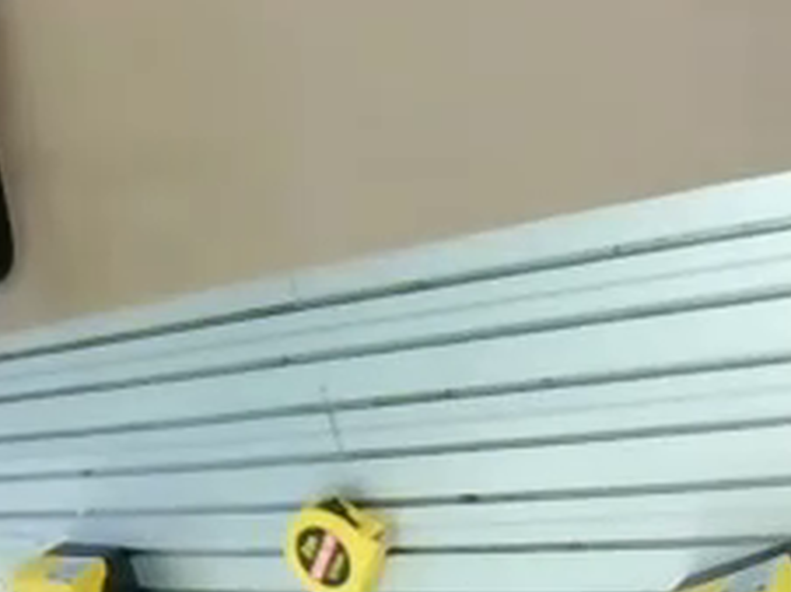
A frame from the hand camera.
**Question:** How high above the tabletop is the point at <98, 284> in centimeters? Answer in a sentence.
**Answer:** Measured up from the tabletop, the point at <98, 284> is at 0.0 cm.

